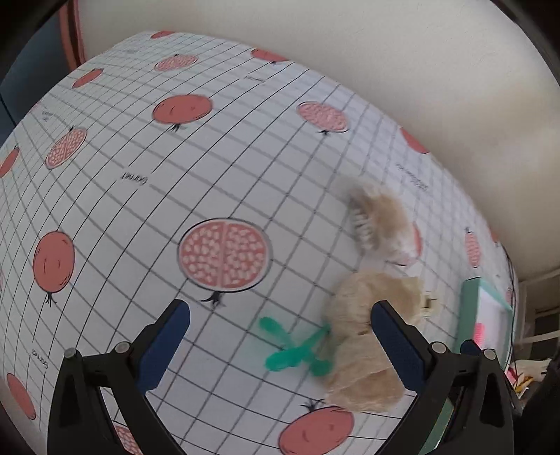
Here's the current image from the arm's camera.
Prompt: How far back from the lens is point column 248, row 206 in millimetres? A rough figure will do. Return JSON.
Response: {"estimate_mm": 180}

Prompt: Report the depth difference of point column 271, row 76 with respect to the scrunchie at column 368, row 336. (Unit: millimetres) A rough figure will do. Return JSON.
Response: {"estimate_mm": 124}

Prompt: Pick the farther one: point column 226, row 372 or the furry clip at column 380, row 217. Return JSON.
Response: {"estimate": "furry clip at column 380, row 217"}

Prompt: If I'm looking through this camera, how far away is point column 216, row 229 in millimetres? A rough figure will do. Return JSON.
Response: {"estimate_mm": 167}

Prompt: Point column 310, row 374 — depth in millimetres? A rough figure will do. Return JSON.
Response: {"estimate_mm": 148}

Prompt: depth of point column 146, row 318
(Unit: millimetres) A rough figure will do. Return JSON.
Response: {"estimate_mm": 133}

